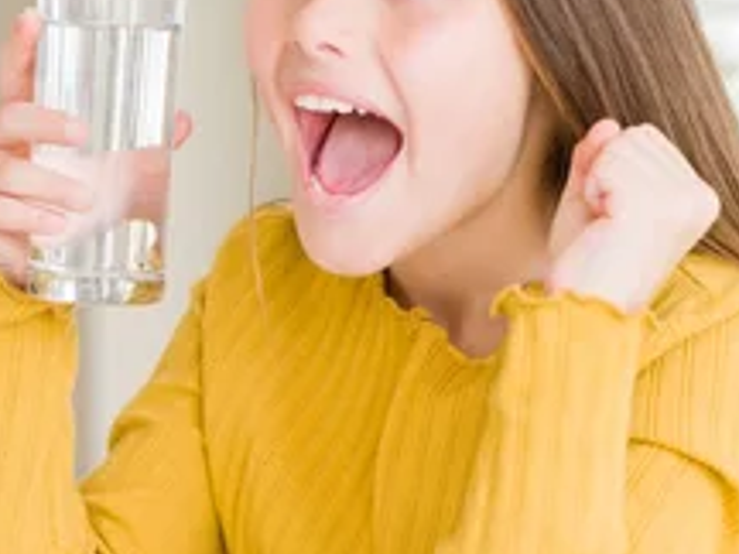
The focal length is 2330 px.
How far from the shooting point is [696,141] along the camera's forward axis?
1340 mm

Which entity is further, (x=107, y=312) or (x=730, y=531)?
(x=107, y=312)

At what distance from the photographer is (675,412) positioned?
120 centimetres

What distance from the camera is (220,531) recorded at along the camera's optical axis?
145 cm

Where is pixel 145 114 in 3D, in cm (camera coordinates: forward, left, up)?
(116, 11, 8)

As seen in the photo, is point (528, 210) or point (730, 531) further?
point (528, 210)

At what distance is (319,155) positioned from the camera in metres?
1.33

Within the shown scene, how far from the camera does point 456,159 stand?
51.7 inches

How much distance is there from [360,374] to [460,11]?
0.85 feet

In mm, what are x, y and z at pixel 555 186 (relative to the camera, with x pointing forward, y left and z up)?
(1425, -114, 55)

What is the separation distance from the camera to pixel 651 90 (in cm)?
134

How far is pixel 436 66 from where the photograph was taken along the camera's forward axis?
128 centimetres

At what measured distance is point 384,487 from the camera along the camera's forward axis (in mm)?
1386

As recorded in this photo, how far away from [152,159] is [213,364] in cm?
30

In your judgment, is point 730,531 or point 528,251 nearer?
point 730,531

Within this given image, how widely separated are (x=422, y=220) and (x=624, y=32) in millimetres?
159

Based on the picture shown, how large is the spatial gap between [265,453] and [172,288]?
7.96 ft

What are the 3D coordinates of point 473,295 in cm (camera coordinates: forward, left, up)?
(145, -7, -1)

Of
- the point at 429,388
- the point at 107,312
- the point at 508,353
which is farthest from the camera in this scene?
the point at 107,312

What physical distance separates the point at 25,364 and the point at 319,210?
0.64ft

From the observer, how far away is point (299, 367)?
1.44m

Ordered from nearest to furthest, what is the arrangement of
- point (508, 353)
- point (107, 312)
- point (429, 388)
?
point (508, 353), point (429, 388), point (107, 312)

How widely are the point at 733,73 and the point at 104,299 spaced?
206cm
